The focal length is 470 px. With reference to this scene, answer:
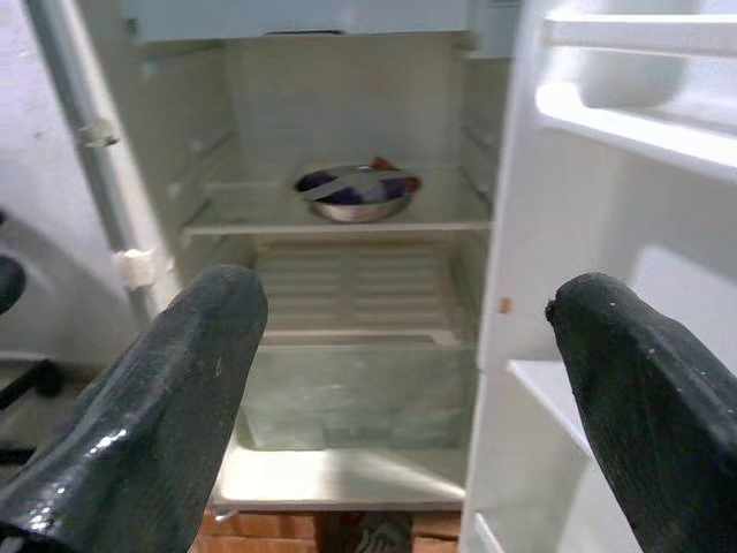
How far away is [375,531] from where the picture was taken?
2.754 ft

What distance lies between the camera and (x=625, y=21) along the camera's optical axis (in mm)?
234

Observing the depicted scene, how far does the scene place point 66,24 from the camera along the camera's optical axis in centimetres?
36.8

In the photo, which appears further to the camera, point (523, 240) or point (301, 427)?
point (301, 427)

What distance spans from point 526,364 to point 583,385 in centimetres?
30.2

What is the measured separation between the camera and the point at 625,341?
2.90 inches

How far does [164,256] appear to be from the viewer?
19.63 inches

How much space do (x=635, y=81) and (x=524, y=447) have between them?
1.044ft

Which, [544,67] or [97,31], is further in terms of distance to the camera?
[97,31]

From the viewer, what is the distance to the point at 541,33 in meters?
0.26

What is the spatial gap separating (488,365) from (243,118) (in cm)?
55.6

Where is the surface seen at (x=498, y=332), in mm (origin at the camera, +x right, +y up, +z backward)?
(103, -49, -366)

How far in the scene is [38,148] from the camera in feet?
2.86

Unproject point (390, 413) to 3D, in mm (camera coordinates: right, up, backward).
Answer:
(34, -215, -696)

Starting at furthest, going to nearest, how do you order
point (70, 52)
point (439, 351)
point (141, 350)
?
point (439, 351) → point (70, 52) → point (141, 350)

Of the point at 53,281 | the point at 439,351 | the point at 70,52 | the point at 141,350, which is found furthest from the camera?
the point at 53,281

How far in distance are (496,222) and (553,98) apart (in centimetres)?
8.8

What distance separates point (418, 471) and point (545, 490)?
0.27 meters

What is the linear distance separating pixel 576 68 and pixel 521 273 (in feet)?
0.46

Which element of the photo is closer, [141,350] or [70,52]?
[141,350]

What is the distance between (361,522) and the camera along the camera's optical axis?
0.86m

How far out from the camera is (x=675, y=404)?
0.205 ft

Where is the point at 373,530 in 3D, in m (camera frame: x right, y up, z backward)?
(0.010, -0.479, -0.842)
